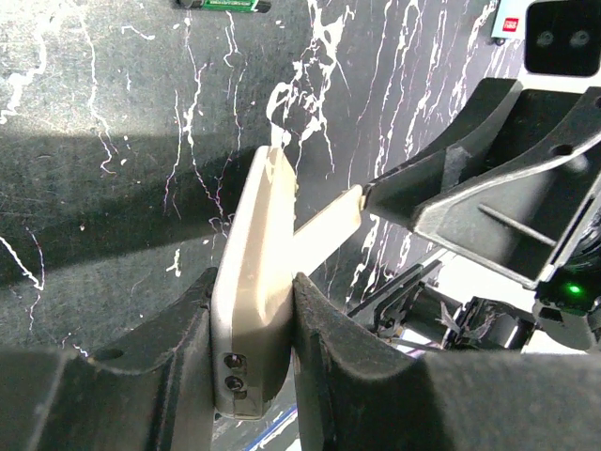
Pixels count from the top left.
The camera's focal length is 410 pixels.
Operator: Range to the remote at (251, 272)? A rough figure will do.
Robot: ~0.11 meters
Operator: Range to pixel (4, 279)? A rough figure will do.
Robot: ~0.13 meters
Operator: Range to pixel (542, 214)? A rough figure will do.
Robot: ~0.21 meters
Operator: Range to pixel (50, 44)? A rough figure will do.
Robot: ~0.12 meters
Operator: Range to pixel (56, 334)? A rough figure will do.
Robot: ~0.15 meters
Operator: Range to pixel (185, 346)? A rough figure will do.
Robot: ~0.08 meters
